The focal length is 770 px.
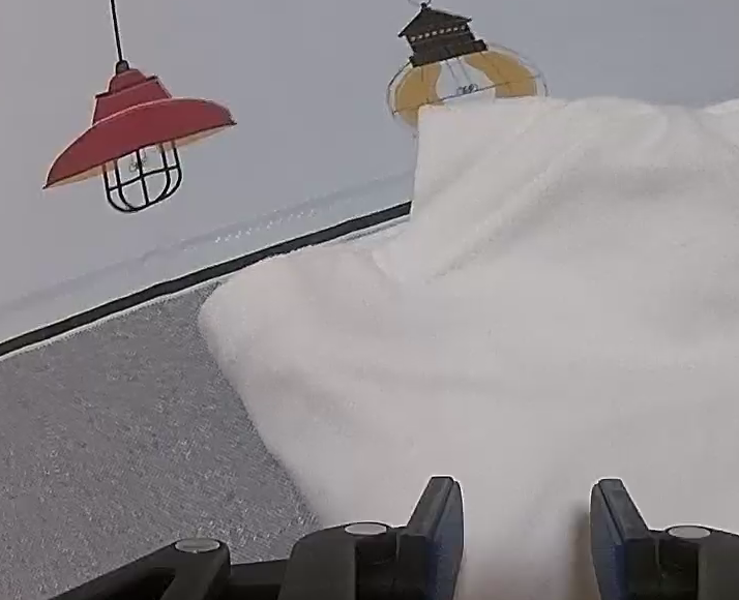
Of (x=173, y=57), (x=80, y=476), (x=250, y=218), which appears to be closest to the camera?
(x=80, y=476)

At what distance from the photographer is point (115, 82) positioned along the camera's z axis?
0.313 metres

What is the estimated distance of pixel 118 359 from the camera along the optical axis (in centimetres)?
26.3

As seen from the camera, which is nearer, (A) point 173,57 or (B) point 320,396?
(B) point 320,396

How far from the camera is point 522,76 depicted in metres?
0.312

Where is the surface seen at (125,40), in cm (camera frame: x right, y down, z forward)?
(-11.3, -11.4, 32.3)

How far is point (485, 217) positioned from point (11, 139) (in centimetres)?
20.8

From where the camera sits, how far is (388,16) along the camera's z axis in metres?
0.326

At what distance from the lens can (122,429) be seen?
25.3 cm

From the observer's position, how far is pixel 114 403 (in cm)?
25.7

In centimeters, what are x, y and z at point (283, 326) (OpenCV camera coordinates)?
(-2.5, 0.7, 22.5)

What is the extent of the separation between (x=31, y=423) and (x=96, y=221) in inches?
3.13

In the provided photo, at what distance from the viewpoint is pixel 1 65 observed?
0.320 meters

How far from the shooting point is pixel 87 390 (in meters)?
0.259

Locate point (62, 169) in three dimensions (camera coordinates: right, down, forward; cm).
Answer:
(-12.6, -5.2, 29.6)

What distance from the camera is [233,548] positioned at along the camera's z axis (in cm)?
23.7

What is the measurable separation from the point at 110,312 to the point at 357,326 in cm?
10.3

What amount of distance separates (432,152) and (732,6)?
0.204 metres

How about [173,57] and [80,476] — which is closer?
[80,476]

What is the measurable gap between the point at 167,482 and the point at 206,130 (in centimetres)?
13.7

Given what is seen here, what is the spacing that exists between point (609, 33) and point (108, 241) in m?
0.230

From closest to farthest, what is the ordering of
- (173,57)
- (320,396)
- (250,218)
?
(320,396) → (250,218) → (173,57)

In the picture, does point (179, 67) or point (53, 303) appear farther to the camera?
point (179, 67)
